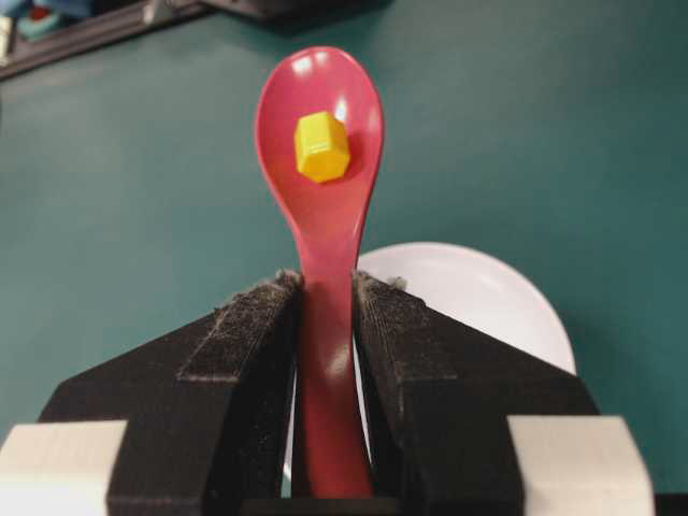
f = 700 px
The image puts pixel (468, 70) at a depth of 53.1 cm.
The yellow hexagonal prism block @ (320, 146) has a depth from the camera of 17.0 cm.
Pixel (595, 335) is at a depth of 39.9 cm.
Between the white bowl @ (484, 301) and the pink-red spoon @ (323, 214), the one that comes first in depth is the pink-red spoon.
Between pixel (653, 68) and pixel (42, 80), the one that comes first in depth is pixel (653, 68).
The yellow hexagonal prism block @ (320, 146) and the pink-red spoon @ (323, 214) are 1.6 cm apart.
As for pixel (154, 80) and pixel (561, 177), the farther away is pixel (154, 80).
